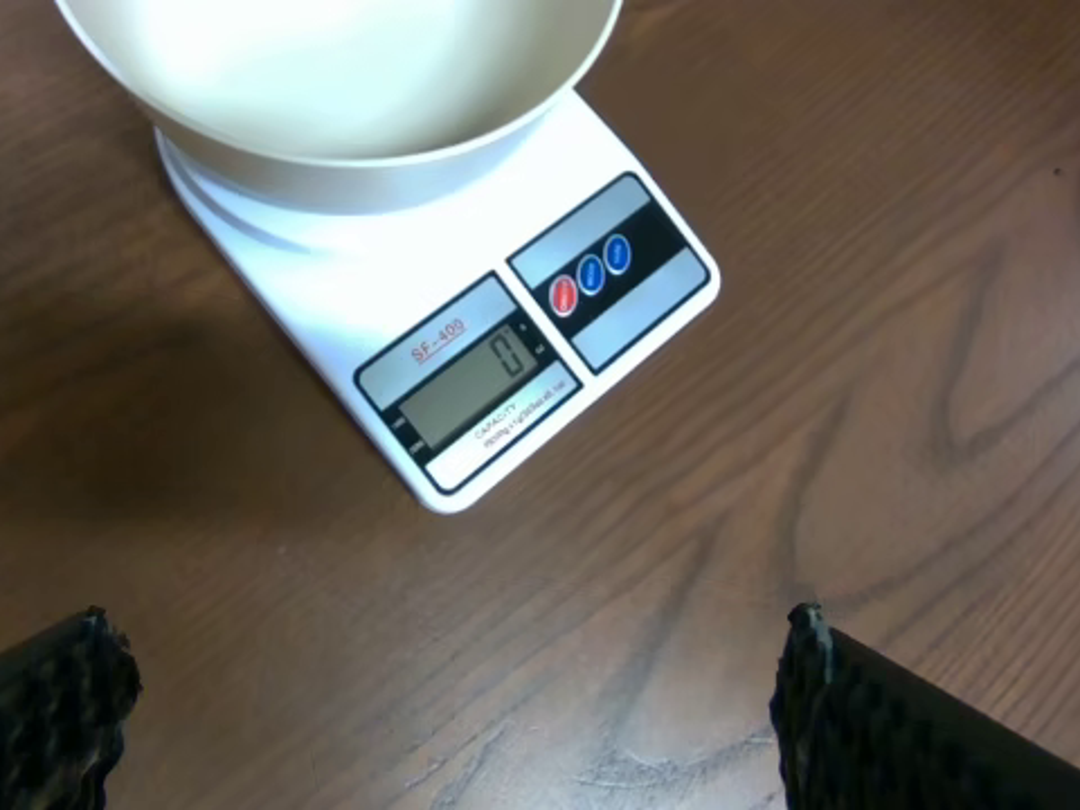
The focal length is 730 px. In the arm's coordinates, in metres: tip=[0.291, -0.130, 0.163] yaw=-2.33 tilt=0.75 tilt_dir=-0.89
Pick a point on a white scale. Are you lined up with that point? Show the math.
White scale: at (471, 307)
Spot straight below the gripper: (398, 633)
Error right in the image ≈ 0.022 m
Error up in the image ≈ 0.118 m
Image right, in the arm's axes = (cos(yaw), sin(yaw)) = (cos(-2.33), sin(-2.33)) = (-0.688, -0.725)
Image up, in the arm's axes = (-sin(yaw), cos(yaw)) = (0.725, -0.688)
Move = error right × image right + error up × image up = 0.022 × (-0.688, -0.725) + 0.118 × (0.725, -0.688) = (0.070, -0.097) m
Target = tip + move = (0.291, -0.130) + (0.070, -0.097) = (0.361, -0.227) m
Length of the move = √(0.070² + (-0.097)²) = 0.120 m
Lined up (within 0.02 m)? 0.120 ≥ 0.02, so no
